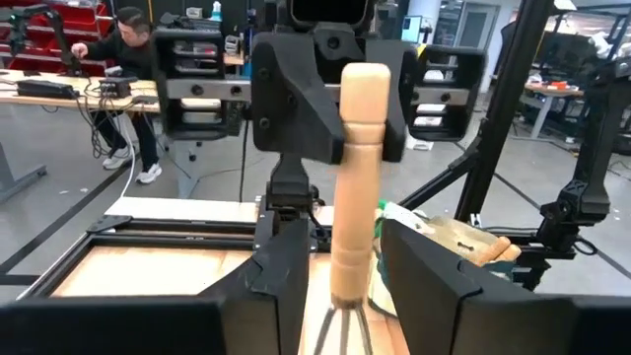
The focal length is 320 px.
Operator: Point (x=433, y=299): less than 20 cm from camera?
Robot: yes
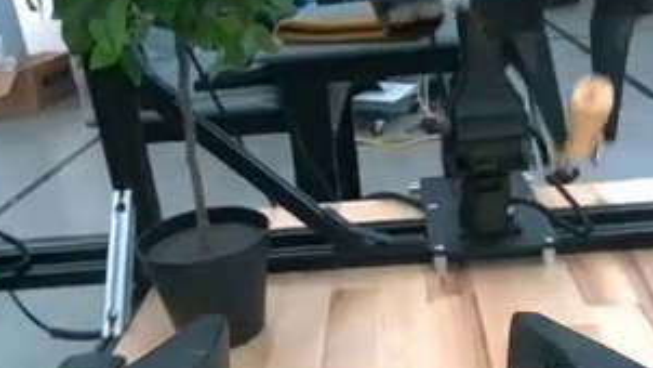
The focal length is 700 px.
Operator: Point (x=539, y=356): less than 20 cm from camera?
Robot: yes
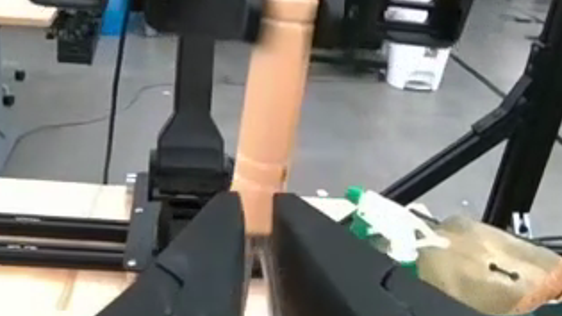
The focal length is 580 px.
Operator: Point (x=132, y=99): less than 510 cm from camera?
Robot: yes
